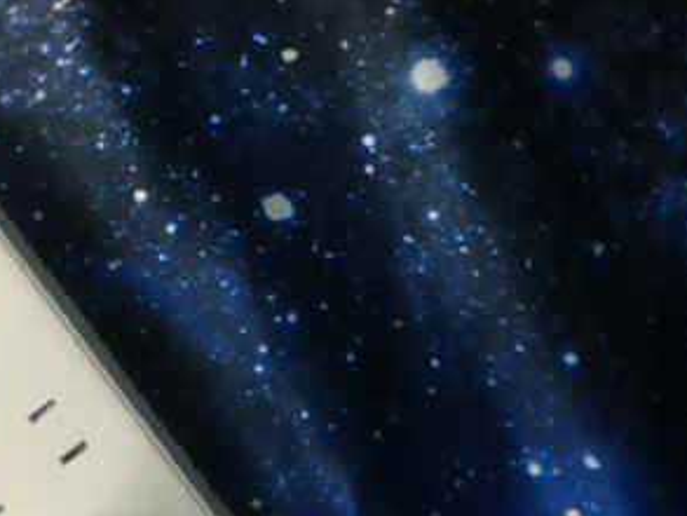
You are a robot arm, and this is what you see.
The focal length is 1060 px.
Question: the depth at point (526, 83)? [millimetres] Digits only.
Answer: 288

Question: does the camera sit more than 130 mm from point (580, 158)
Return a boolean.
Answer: True

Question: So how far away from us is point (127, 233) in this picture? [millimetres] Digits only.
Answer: 279

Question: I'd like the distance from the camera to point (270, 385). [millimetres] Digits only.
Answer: 281

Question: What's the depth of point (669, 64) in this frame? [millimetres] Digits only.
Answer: 293

